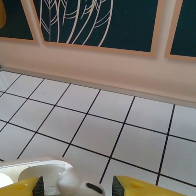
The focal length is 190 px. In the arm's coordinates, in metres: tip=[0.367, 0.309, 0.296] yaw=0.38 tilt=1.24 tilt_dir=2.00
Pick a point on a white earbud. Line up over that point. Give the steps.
White earbud: pixel (81, 189)
Going straight down, the gripper lands at: (78, 188)
Gap right in the image ~ 0.002 m
Gap up in the image ~ -0.001 m
Image right, in the arm's axes = (cos(yaw), sin(yaw)) = (cos(0.38), sin(0.38)) = (0.929, 0.371)
Image up, in the arm's axes = (-sin(yaw), cos(yaw)) = (-0.371, 0.929)
Move = gap right * image right + gap up * image up = 0.002 * (0.929, 0.371) + (-0.001) * (-0.371, 0.929) = (0.002, 0.000) m
Target = tip + move = (0.367, 0.309) + (0.002, 0.000) = (0.369, 0.309) m
Length of the move = sqrt(0.002**2 + 0.000**2) = 0.002 m
Lined up before the move (within 0.02 m)? 0.002 < 0.02, so yes
